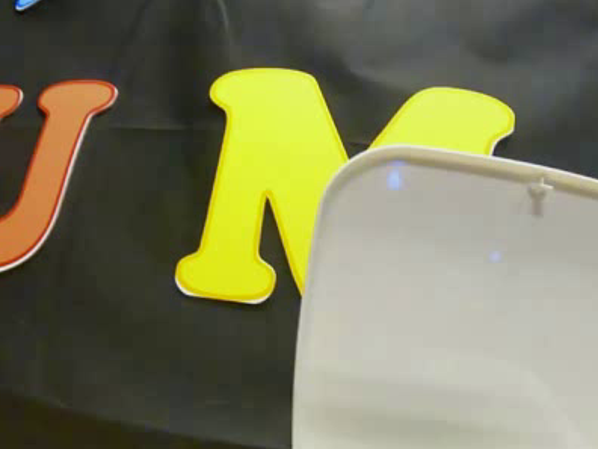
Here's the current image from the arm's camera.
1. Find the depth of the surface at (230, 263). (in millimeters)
508 mm.
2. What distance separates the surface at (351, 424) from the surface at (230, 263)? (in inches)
13.0 in.
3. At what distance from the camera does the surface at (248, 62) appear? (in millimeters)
552 mm.
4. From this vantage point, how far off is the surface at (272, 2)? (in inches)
22.2 in.
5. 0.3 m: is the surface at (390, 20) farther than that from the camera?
Yes.
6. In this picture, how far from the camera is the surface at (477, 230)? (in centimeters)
19.4 cm.
